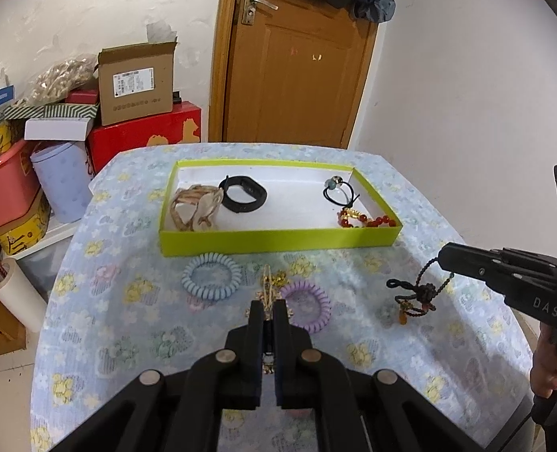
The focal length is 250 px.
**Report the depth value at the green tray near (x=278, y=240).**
0.244 m

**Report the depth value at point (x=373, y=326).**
0.203 m

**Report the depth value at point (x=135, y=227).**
0.249 m

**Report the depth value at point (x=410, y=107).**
1.127 m

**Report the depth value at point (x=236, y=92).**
0.901 m

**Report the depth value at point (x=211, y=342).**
0.169 m

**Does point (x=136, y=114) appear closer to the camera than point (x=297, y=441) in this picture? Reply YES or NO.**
NO

